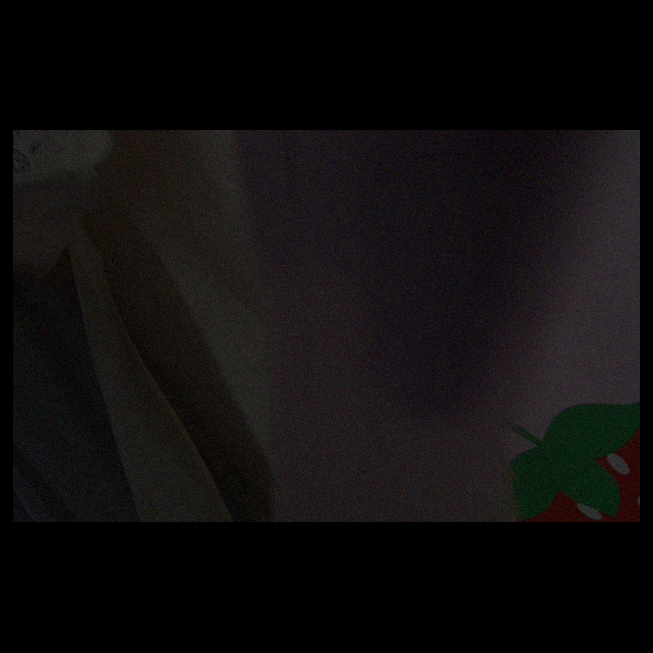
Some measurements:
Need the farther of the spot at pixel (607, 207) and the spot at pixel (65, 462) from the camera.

the spot at pixel (607, 207)

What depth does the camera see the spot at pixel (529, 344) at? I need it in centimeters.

28.5 cm

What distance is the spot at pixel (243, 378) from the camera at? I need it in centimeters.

30.9 cm

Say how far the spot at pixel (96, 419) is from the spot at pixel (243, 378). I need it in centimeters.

12.8 cm

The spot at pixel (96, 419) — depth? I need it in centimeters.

18.8 cm

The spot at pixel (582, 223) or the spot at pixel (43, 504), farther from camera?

the spot at pixel (582, 223)

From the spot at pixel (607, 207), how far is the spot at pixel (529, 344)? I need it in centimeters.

9.1 cm

